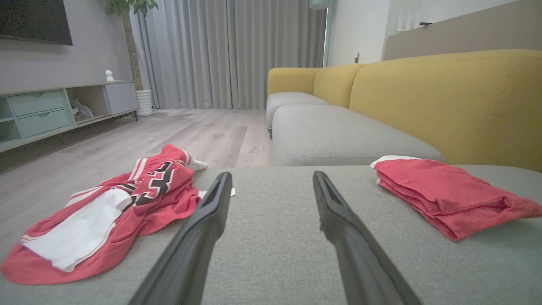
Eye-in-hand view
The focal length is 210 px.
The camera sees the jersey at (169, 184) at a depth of thirty-one centimetres.
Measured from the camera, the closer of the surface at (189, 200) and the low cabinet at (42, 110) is the surface at (189, 200).
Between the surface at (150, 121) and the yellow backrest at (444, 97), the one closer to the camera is the yellow backrest at (444, 97).
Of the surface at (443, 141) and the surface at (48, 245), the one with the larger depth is the surface at (443, 141).
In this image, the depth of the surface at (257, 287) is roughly twenty centimetres.
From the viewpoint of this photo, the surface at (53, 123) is one hundred fifty-seven centimetres away.
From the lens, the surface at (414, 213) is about thirty centimetres away.
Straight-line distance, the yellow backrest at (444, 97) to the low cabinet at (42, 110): two hundred forty-nine centimetres.
